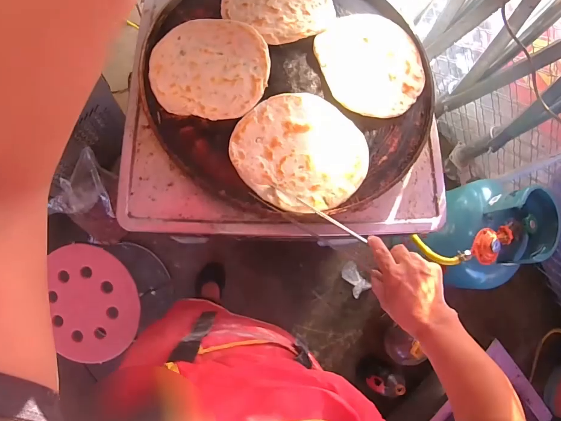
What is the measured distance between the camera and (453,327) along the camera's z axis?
0.399 meters

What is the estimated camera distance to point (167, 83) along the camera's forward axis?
0.624m

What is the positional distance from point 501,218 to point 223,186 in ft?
2.481

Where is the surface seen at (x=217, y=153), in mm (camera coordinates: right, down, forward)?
(-108, -98, 624)

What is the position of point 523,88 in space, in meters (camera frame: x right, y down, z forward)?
(0.791, -0.348, 0.944)

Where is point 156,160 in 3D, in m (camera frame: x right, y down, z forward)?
(-0.227, -0.090, 0.649)

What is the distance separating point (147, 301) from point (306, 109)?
91.5 centimetres

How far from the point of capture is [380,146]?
0.667 metres

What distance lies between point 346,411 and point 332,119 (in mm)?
520

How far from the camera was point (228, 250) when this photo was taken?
4.212 feet

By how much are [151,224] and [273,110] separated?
293 mm

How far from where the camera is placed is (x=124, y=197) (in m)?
0.628

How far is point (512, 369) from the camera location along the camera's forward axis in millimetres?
950

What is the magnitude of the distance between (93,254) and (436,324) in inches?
30.54

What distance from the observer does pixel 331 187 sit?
62.4cm

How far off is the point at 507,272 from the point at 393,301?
2.599ft

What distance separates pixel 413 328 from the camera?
415 millimetres

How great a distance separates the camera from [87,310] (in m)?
0.808
